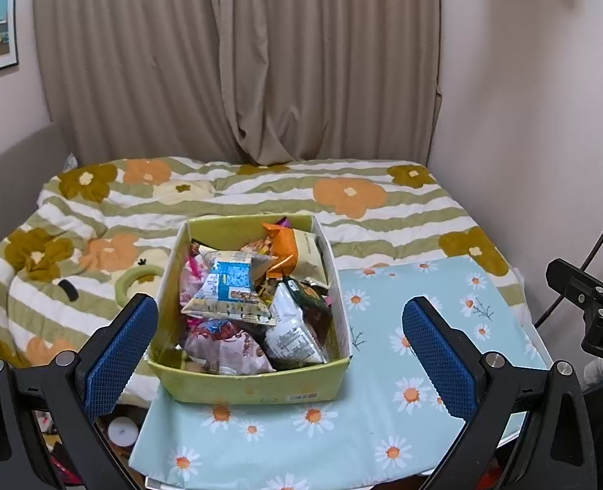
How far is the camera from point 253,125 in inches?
43.72

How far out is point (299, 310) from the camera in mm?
331

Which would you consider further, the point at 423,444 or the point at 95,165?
the point at 95,165

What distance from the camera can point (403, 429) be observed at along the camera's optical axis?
0.297 metres

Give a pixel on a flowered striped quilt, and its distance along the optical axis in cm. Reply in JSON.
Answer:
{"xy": [235, 199], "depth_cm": 104.4}

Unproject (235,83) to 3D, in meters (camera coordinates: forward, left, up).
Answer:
(1.023, 0.260, 0.650)

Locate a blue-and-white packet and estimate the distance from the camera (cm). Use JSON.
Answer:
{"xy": [230, 287], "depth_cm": 31.4}

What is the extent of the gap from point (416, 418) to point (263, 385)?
202 millimetres

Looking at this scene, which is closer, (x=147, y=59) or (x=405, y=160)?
(x=147, y=59)

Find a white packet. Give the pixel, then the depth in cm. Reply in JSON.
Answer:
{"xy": [292, 335], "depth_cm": 32.1}

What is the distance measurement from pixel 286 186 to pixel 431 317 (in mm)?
1033

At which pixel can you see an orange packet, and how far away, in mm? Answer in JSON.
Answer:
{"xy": [282, 249], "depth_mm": 401}

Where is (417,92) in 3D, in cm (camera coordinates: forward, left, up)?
(119.4, -57.7, 72.1)

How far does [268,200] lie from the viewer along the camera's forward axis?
1037 mm

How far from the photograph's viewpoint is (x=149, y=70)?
93.0 centimetres

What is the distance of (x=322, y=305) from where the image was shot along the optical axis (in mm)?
374

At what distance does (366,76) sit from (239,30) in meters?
0.605

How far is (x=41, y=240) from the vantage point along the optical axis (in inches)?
26.83

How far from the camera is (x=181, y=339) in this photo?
37.8cm

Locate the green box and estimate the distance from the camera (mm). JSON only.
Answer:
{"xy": [249, 387], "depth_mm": 296}

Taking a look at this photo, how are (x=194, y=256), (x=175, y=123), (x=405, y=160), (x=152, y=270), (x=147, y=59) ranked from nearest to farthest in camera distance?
1. (x=194, y=256)
2. (x=152, y=270)
3. (x=147, y=59)
4. (x=175, y=123)
5. (x=405, y=160)

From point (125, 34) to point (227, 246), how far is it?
1.073 metres
